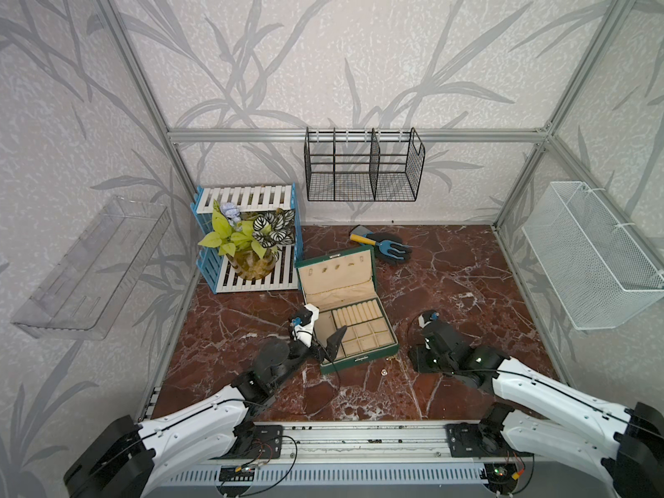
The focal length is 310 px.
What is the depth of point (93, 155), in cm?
70.2
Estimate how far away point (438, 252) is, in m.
1.147
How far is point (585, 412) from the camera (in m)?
0.458
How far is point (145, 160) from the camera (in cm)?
89.1
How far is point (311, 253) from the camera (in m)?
1.160
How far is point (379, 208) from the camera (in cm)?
122.1
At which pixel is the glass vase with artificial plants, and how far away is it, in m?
(250, 242), 0.850 m
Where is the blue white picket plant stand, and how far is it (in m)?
(249, 238), 0.851 m
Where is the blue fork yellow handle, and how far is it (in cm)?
(385, 247), 112.8 cm
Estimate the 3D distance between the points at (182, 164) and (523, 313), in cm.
122.7
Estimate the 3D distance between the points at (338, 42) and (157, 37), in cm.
45.7
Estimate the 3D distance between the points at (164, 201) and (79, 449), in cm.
67.5
